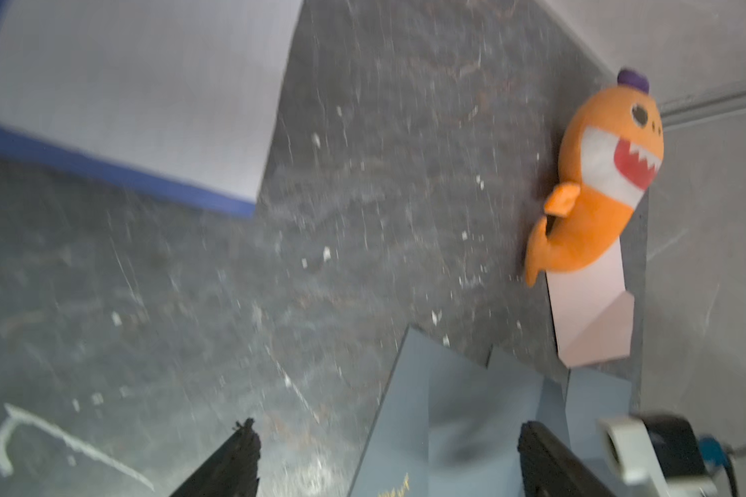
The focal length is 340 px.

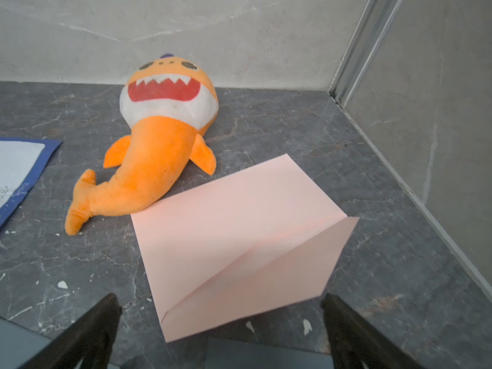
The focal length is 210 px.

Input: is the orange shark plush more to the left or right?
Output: left
